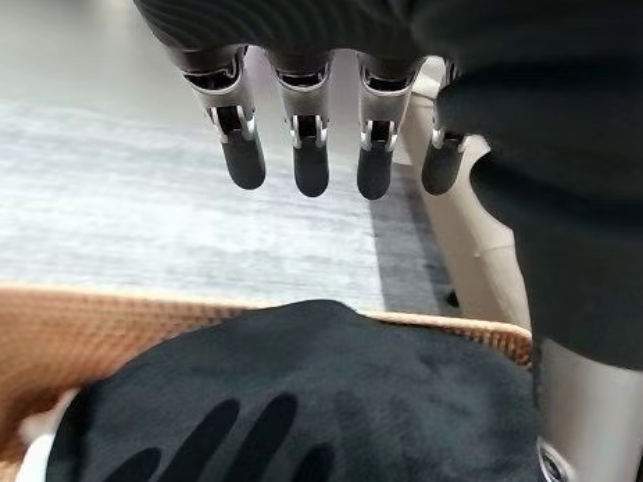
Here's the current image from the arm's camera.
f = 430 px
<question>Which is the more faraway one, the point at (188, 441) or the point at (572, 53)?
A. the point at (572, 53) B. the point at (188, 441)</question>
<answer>B. the point at (188, 441)</answer>
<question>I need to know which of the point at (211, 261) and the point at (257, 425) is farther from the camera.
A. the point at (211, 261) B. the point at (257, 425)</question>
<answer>A. the point at (211, 261)</answer>
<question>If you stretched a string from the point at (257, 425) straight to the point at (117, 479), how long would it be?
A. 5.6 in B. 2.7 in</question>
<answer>B. 2.7 in</answer>
